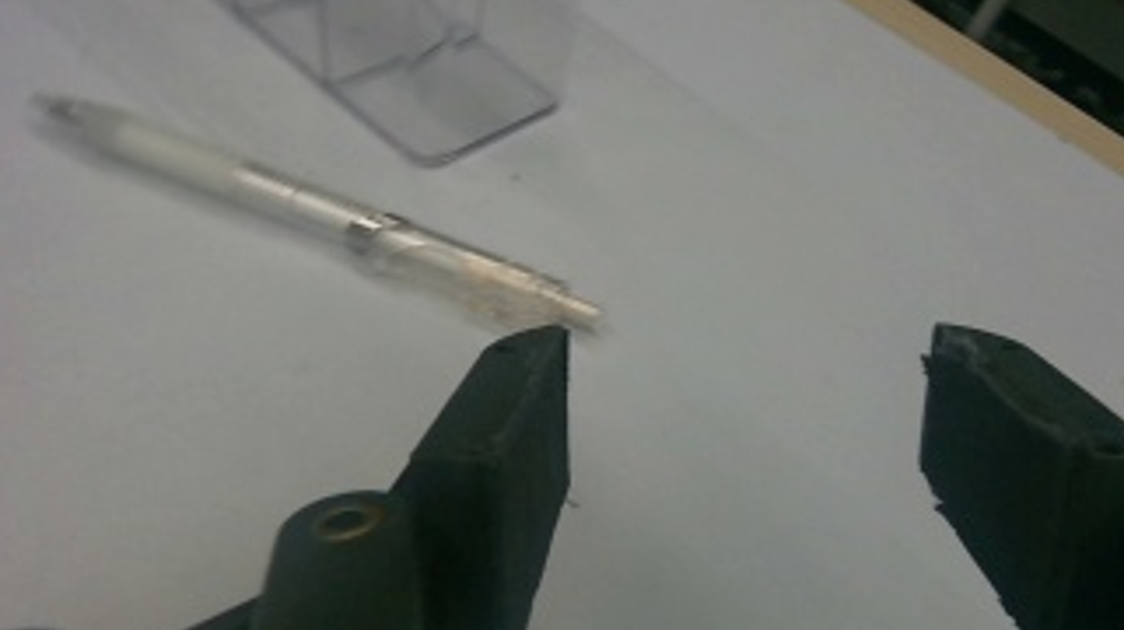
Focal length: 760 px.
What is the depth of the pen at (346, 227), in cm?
19.1
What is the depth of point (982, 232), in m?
0.273
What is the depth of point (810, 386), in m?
0.208
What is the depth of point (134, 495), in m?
0.144
